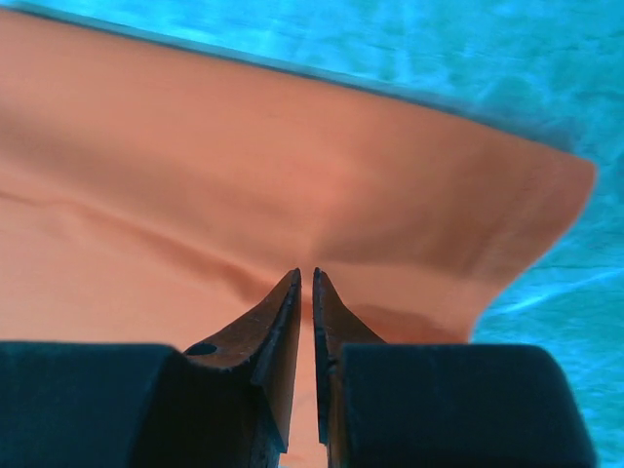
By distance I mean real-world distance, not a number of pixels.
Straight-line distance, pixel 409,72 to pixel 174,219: 4.4 inches.
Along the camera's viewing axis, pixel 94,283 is 8.1 inches out.
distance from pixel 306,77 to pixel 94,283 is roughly 6.5 inches
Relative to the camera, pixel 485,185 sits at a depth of 5.2 inches.
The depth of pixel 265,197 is 5.9 inches.
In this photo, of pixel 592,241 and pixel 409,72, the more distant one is pixel 592,241.
